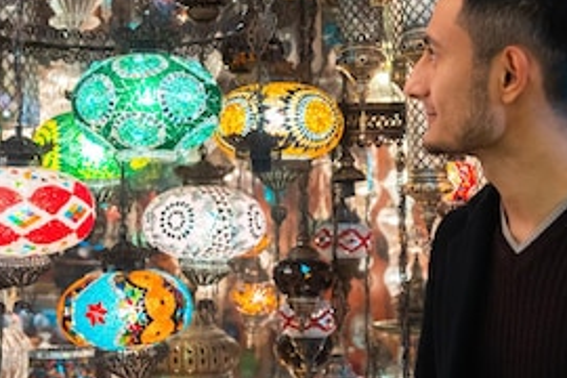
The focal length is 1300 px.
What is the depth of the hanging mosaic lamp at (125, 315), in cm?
228.5
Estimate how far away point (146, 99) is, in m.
2.277
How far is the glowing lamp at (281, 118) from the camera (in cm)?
250.0
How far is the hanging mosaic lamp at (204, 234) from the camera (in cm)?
235.0
